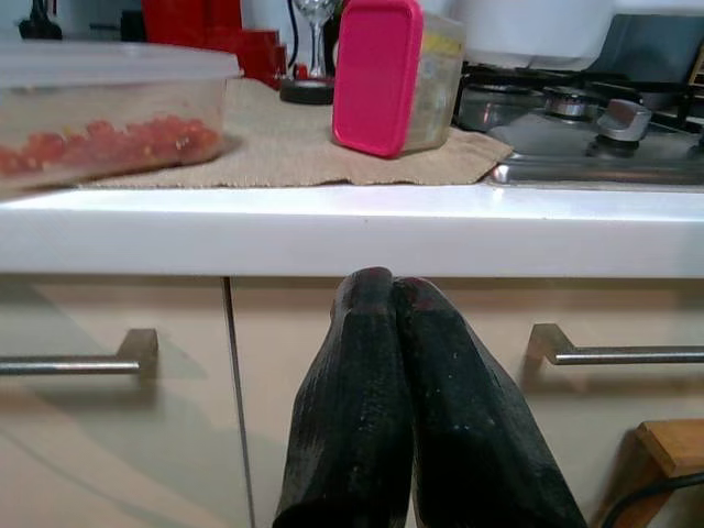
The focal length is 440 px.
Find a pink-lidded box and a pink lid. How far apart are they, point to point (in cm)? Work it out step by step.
Pink-lidded box: at (402, 54), depth: about 26.8 cm
Pink lid: at (380, 30), depth: about 27.4 cm
Gap in the image plane: about 2.2 cm
Depth gap = 27.4 - 26.8 = 0.6 cm
Straight-line distance = sqrt(gap in the image plane^2 + depth gap^2) = sqrt(2.2^2 + 0.6^2) = 2.3 cm
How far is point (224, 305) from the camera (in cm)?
25.2
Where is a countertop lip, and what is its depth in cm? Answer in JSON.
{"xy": [482, 230], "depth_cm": 22.5}
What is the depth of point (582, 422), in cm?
31.4
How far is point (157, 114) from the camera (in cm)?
23.3
